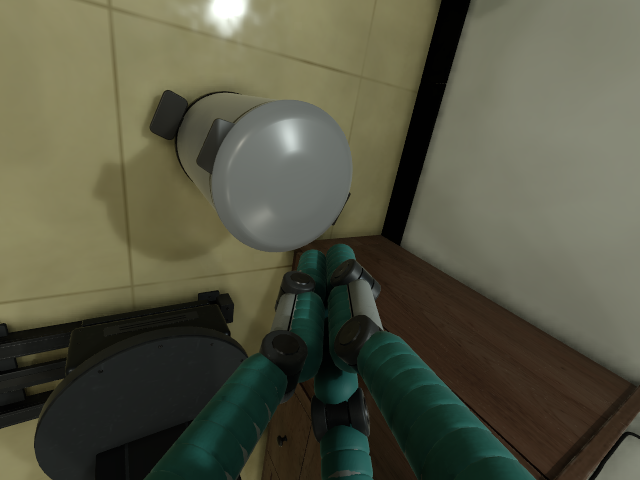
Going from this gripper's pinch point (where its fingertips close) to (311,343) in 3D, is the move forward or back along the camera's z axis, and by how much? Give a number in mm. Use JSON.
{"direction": "back", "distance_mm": 65}

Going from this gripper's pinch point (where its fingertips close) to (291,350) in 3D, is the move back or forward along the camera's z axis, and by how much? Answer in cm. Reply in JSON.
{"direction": "back", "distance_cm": 7.3}

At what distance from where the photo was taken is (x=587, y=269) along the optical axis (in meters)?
0.677

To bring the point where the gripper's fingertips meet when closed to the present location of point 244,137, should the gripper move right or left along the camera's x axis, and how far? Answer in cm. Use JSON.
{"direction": "left", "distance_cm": 10.8}

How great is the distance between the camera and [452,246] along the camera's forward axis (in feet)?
3.132

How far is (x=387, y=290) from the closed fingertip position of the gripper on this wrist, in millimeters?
672

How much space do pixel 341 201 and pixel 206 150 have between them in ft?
0.786

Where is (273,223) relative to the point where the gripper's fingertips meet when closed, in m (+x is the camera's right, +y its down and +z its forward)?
(-0.078, -0.044, 0.319)

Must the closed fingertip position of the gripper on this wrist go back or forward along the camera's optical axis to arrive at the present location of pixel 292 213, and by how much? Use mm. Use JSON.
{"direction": "forward", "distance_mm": 323}

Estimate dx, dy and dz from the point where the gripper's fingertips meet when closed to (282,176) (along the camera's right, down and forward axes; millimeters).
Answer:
(-60, -112, 288)

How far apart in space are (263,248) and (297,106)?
0.229 m

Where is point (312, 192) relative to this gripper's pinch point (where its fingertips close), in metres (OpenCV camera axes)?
(-0.017, -0.094, 0.326)

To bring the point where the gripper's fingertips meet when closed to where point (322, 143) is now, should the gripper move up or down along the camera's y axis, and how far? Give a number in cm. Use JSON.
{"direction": "up", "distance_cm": 16.8}

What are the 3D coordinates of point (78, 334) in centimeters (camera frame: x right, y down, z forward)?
(-52.6, 20.6, 66.8)

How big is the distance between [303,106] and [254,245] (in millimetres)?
229

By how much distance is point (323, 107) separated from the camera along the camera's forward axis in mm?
862

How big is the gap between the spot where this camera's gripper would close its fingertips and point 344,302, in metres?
0.052

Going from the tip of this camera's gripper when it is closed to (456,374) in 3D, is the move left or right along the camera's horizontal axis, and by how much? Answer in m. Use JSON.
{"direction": "right", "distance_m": 0.245}

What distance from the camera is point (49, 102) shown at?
574mm

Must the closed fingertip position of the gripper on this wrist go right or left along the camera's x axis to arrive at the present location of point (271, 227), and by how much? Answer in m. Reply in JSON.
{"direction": "left", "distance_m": 0.082}
